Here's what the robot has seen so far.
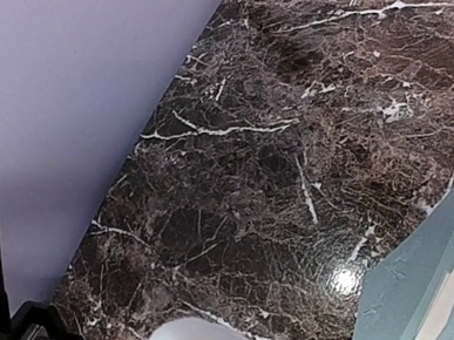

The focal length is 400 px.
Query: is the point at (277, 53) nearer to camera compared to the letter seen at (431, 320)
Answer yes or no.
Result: no
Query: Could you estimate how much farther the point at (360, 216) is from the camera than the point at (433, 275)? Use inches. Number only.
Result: 2.7
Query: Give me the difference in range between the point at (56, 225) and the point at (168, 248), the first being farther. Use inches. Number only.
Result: 5.1
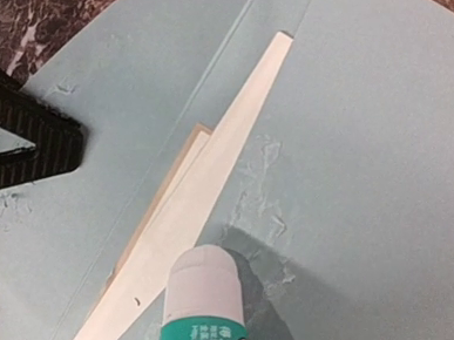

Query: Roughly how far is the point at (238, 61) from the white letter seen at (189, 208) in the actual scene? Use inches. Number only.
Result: 1.9
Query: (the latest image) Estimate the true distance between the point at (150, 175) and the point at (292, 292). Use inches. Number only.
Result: 2.2
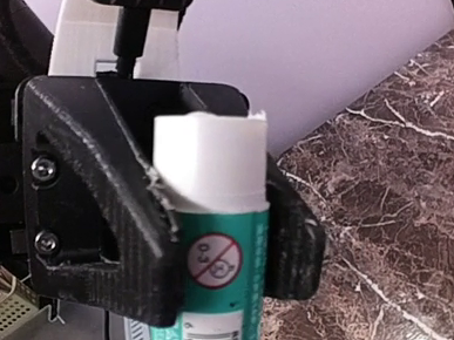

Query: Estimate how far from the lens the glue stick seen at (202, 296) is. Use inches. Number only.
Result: 2.6
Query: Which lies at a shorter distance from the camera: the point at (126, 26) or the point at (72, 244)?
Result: point at (72, 244)
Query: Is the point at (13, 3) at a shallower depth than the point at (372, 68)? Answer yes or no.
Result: yes
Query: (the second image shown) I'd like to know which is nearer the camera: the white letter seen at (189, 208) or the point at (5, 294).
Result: white letter seen at (189, 208)
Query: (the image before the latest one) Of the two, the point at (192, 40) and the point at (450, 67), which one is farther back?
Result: point at (192, 40)
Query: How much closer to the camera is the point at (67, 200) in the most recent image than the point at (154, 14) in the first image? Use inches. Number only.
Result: 22.0
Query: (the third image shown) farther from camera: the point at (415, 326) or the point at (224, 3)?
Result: point at (224, 3)
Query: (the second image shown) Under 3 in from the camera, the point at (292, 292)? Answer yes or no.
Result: no
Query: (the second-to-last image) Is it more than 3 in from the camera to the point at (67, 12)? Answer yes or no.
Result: yes
